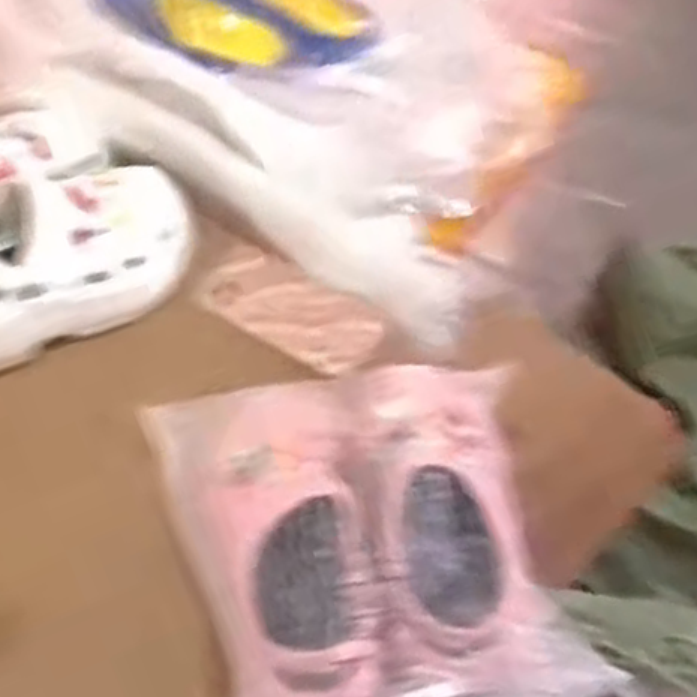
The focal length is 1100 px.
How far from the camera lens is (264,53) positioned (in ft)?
3.535

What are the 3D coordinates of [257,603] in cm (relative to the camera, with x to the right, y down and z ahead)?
(-6.2, 17.4, 72.7)

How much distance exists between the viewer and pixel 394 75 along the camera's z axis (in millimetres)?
1095

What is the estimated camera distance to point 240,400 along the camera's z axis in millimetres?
822

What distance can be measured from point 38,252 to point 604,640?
1.749 feet

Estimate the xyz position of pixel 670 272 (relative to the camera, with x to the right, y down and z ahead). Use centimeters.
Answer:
(33.4, -7.3, 121.1)

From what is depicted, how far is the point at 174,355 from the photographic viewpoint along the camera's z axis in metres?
0.965

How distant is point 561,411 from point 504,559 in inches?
12.47

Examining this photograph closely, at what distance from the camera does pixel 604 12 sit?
2.223 meters

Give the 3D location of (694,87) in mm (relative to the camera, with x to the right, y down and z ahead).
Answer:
(621, -456, 2161)

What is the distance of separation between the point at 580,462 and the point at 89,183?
511mm

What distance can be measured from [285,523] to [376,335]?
0.845 ft

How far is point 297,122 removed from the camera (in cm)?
98.4

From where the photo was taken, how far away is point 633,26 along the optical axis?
219.6 centimetres

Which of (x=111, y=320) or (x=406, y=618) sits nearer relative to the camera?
(x=406, y=618)

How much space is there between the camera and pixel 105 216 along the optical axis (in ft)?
2.986

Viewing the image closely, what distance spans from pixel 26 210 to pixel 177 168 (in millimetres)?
167

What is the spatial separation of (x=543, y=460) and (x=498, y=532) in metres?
0.297

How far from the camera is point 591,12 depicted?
2.207m
